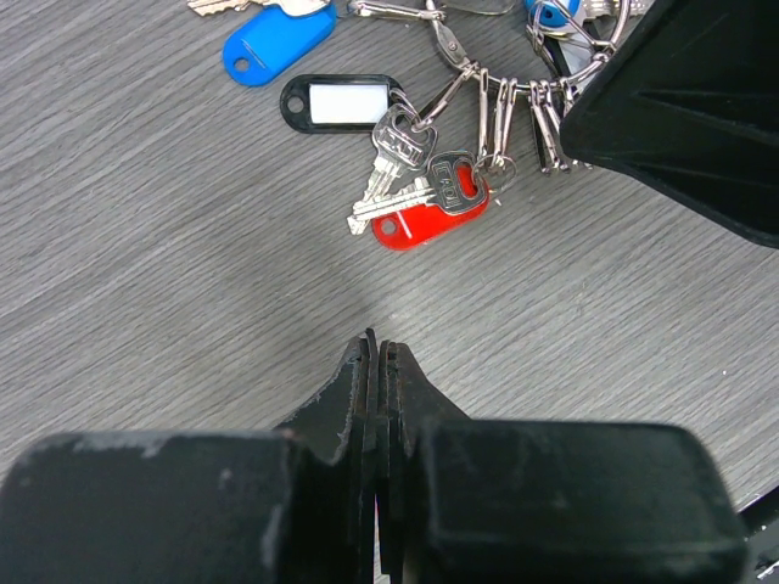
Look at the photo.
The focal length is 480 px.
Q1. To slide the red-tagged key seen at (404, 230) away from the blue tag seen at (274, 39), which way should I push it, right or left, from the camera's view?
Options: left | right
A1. right

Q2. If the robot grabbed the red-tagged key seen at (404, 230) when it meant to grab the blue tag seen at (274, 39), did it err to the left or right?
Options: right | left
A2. right

